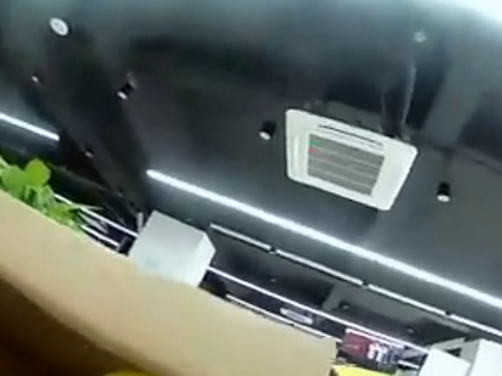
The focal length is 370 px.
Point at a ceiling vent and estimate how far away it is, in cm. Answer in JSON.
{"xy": [355, 163], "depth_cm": 264.1}
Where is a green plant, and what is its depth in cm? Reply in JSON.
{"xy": [25, 181], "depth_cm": 67.5}
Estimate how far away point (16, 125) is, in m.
4.91
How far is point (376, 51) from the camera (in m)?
2.04
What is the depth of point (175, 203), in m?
5.17
